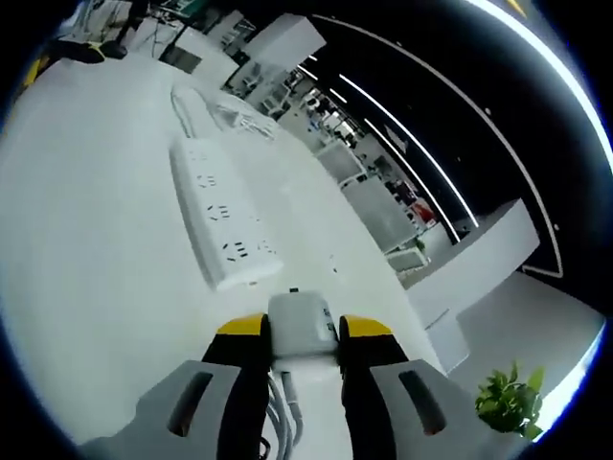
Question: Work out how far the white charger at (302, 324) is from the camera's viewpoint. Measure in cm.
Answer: 9 centimetres

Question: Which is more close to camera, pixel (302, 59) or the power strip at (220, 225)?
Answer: the power strip at (220, 225)

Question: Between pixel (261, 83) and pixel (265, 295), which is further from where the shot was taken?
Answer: pixel (261, 83)

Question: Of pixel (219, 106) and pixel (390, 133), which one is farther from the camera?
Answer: pixel (390, 133)

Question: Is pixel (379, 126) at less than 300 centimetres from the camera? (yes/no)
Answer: no

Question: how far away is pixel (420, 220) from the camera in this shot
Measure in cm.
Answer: 368 centimetres

